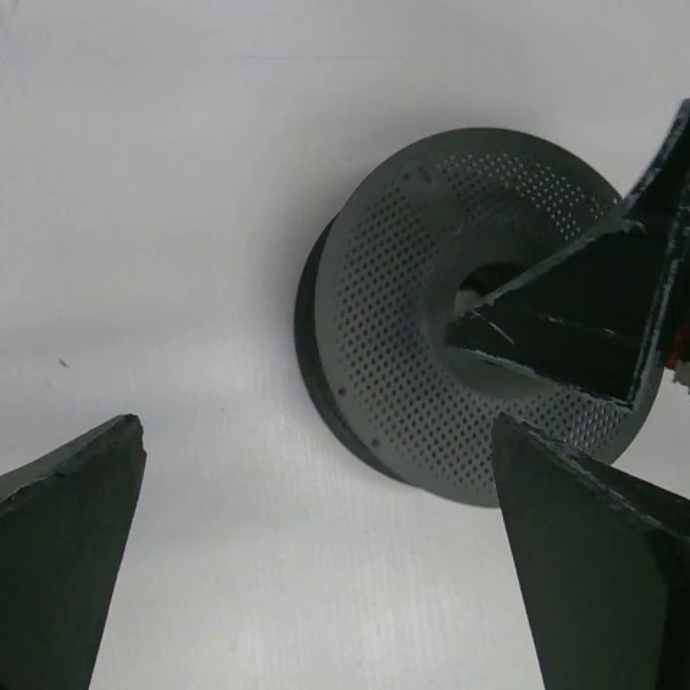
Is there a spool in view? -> Yes
